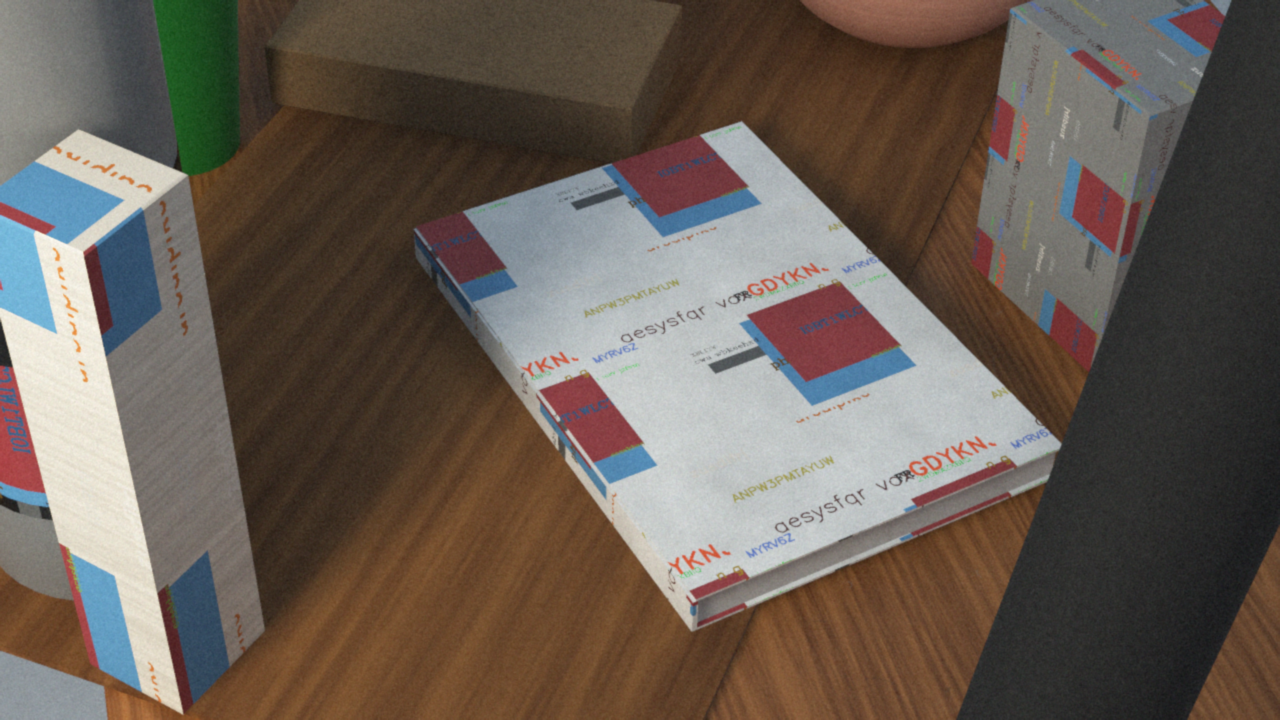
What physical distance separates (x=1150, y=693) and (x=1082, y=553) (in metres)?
0.03

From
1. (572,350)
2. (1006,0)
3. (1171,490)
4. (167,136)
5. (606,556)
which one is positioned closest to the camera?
(1171,490)

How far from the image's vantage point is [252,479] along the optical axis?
0.76m

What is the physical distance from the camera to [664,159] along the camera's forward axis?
0.88 meters

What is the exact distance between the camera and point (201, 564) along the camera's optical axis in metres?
0.65

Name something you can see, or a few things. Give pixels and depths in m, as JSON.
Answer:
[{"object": "box", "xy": [129, 413], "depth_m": 0.591}]

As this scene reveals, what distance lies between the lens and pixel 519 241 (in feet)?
2.74

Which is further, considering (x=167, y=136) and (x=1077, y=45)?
(x=1077, y=45)

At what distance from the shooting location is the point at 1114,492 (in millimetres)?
390

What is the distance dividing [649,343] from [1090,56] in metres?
0.19

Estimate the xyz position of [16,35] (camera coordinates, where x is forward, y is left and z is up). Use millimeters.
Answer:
(563, 169, 88)

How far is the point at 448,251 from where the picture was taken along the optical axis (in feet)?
2.72

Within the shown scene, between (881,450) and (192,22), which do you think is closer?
(881,450)

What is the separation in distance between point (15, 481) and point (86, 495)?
6.5 cm

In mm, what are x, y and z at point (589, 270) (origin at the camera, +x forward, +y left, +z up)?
(823, 20, 35)

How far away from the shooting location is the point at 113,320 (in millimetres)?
569

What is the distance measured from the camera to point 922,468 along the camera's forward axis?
743mm

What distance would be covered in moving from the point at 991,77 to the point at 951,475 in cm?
27.7
